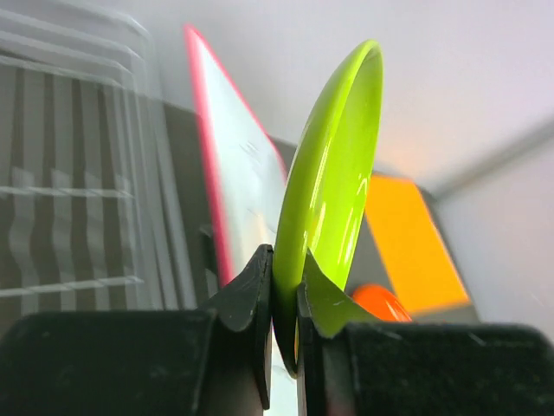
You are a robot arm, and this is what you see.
nearer item, the spot at pixel (267, 150) vs the spot at pixel (303, 181) - The spot at pixel (303, 181)
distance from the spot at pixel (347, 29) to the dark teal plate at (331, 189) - Not in the image
rack pixel - (78, 191)
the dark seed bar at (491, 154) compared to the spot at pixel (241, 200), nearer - Not in view
